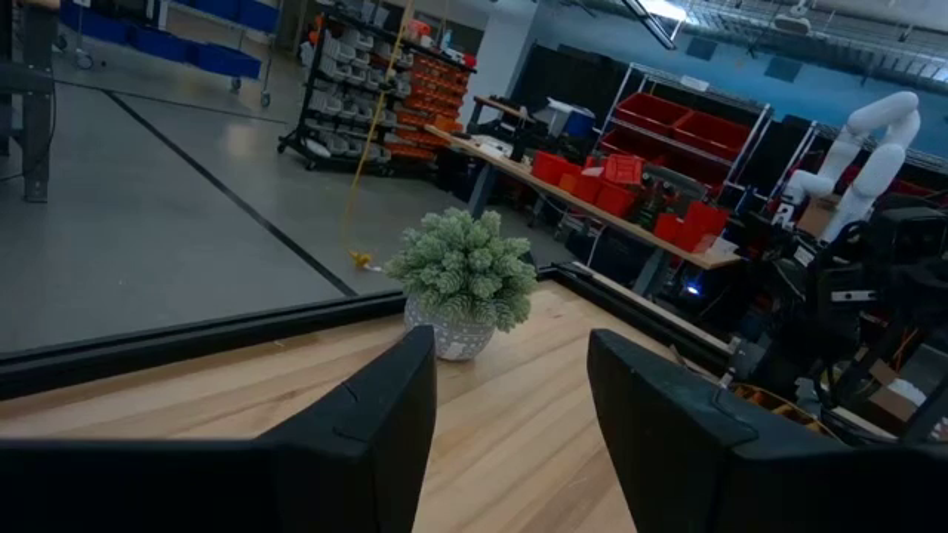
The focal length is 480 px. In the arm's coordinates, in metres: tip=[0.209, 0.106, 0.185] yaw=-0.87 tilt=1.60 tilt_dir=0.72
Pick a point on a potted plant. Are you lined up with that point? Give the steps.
Potted plant: at (462, 282)
Where the gripper would land if it went straight down: below the picture
Error right in the picture: about 0.010 m
Error up in the picture: about 0.302 m
Picture right, in the arm's axes = (cos(yaw), sin(yaw)) = (cos(-0.87), sin(-0.87)) = (0.645, -0.764)
Picture up, in the arm's axes = (-sin(yaw), cos(yaw)) = (0.764, 0.645)
Move = error right * picture right + error up * picture up = 0.010 * (0.645, -0.764) + 0.302 * (0.764, 0.645) = (0.237, 0.187) m
Goal = tip + move = (0.209, 0.106) + (0.237, 0.187) = (0.446, 0.293) m
Length of the move = sqrt(0.237^2 + 0.187^2) = 0.302 m
Lined up (within 0.02 m)? 0.302 >= 0.02, so no
